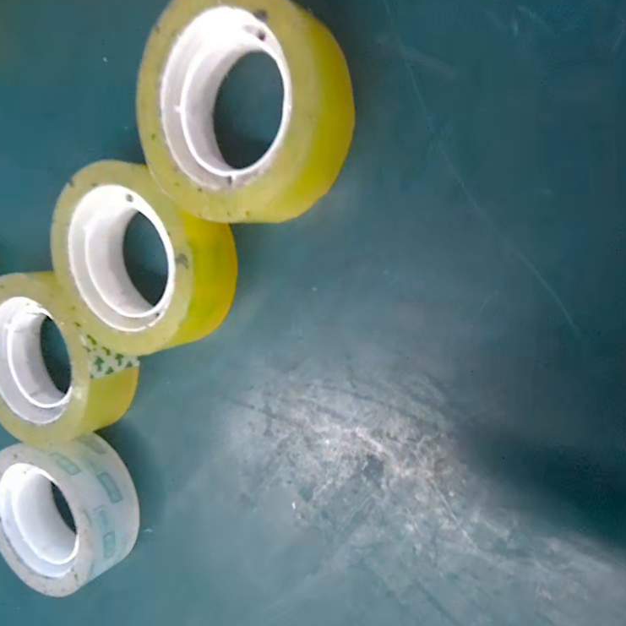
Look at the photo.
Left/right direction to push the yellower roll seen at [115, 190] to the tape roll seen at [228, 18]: right.
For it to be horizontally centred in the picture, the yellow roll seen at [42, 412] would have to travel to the right.
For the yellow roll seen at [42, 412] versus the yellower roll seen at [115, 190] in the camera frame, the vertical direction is down.
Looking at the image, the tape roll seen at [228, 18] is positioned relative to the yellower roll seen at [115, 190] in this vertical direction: up.
